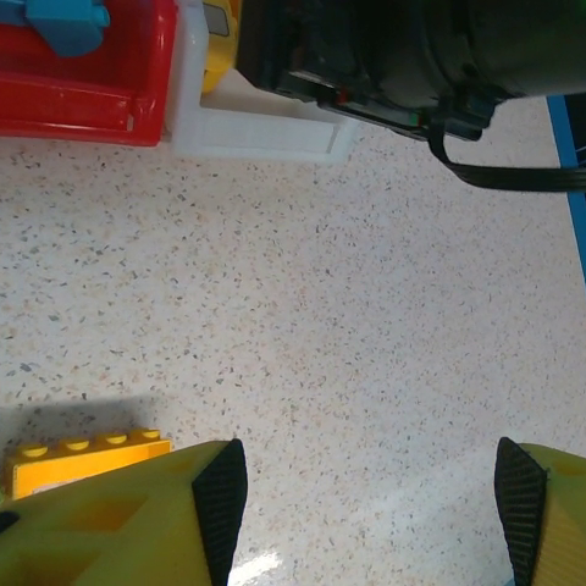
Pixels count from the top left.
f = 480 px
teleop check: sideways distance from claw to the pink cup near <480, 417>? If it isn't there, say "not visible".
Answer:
not visible
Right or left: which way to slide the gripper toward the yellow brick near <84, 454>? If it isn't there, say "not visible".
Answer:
Left
